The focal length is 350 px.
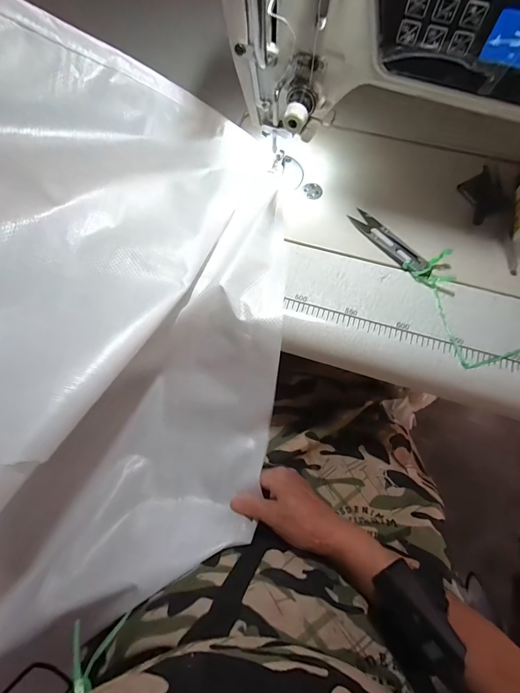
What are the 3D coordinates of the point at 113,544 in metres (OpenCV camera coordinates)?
(-0.147, 0.200, 0.349)

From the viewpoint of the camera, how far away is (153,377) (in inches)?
15.38

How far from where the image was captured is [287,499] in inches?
13.90

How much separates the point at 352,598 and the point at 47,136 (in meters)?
0.471

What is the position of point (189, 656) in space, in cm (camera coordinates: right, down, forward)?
(-4.5, 19.8, 22.2)

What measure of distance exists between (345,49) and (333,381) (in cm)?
39.7

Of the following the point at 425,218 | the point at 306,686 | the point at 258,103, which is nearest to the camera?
the point at 306,686

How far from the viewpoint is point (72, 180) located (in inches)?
11.94

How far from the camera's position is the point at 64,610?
0.314 meters

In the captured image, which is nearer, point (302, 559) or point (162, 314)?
point (162, 314)

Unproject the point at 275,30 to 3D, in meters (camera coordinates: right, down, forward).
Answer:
(0.011, -0.224, 0.246)

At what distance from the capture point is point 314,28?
22.9cm

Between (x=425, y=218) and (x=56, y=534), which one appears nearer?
(x=56, y=534)

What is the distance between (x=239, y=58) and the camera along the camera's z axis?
27.0cm

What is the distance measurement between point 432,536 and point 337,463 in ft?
0.421

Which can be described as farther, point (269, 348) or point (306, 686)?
point (269, 348)

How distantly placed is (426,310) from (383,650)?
0.967 feet

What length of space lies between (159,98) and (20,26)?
109mm

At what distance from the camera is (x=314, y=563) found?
13.50 inches

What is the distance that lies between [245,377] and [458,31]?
0.307 m

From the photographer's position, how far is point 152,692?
206 millimetres

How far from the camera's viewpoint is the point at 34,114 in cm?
29.8

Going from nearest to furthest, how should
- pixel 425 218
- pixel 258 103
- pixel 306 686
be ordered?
pixel 306 686 → pixel 258 103 → pixel 425 218
